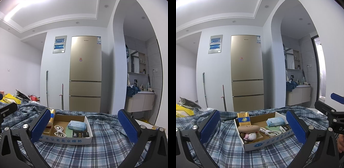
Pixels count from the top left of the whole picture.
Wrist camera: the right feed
The z-distance from the camera to the point at (244, 79) is 4 ft.
Looking through the camera, the point at (268, 58) is about 6 ft away.
The Euclidean distance from the plaid cloth at pixel (222, 146) to the point at (256, 91) measures 4 ft.
As the crow flies, the point at (265, 114) to the point at (191, 75) is 12 ft.
The direct distance between the point at (203, 89) and the plush at pixel (250, 135) works out to 6 ft.
The depth of the point at (203, 89) is 5 ft.
Checking the point at (314, 78) against the plaid cloth at pixel (222, 146), the one with less depth is the plaid cloth at pixel (222, 146).
The point at (314, 78) and the point at (268, 58) are 4 ft apart.
